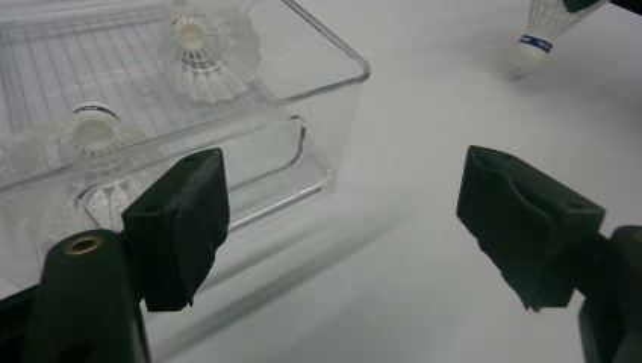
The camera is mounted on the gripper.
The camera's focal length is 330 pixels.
Input: What is the depth value of pixel x=398, y=257?
(a) 9.9 centimeters
(b) 17.6 centimeters
(c) 31.3 centimeters
(d) 5.5 centimeters
Output: b
Input: For this image, determine the depth of pixel x=111, y=20.
(a) 58.4 centimeters
(b) 121.7 centimeters
(c) 28.1 centimeters
Output: c
Input: Distance to pixel x=500, y=47 exceeds distance to pixel x=147, y=198 by how much?
(a) 10.7 centimeters
(b) 6.7 centimeters
(c) 17.1 centimeters
(d) 27.4 centimeters
Output: d
Input: What is the distance between the camera and pixel x=274, y=259?
(a) 9.9 centimeters
(b) 16.6 centimeters
(c) 27.6 centimeters
Output: b
Input: Work out how far pixel x=585, y=83 is from the camera's viewpoint.
(a) 18.2 centimeters
(b) 32.3 centimeters
Output: b
